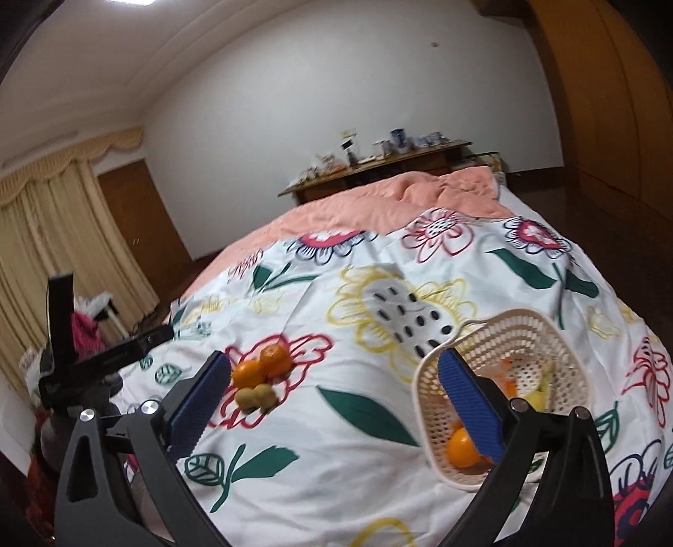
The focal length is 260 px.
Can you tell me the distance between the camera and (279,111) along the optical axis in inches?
97.20

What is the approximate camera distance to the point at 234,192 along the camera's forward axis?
3.11m

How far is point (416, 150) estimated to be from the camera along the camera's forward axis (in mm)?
2249

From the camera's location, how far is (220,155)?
2.84 meters

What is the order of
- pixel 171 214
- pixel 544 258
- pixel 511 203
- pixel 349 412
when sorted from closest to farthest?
pixel 349 412, pixel 544 258, pixel 511 203, pixel 171 214

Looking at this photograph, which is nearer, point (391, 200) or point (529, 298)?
point (529, 298)

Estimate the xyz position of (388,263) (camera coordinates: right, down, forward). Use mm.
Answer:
(105, -29, 495)

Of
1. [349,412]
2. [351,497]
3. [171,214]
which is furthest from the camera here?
[171,214]

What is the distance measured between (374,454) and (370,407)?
0.05 m

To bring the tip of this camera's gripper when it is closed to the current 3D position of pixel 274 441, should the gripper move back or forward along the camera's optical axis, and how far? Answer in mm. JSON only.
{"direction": "forward", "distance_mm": 59}

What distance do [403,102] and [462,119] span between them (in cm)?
67.2

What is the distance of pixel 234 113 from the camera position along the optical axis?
2.53 m

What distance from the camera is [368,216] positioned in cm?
85.1

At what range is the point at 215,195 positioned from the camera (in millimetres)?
3178

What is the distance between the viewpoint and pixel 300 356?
0.30 metres

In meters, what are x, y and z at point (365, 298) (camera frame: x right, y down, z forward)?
(0.043, 0.028, 0.356)

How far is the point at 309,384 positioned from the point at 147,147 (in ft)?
14.58

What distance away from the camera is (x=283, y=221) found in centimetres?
136.0

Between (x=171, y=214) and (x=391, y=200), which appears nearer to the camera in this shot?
(x=391, y=200)

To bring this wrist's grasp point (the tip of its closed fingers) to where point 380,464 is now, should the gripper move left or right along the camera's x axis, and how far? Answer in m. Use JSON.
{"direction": "right", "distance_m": 0.035}

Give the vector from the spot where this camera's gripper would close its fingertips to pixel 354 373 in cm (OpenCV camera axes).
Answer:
(1.9, 5.8, 11.5)

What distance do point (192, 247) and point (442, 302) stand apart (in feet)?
13.66

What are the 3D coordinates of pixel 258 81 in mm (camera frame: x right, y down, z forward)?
(-880, -2285, 2278)

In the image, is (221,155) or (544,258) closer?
(544,258)

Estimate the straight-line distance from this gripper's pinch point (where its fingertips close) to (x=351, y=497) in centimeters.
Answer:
11.4

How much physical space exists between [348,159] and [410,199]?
1.94 meters

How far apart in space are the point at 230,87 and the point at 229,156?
931 millimetres
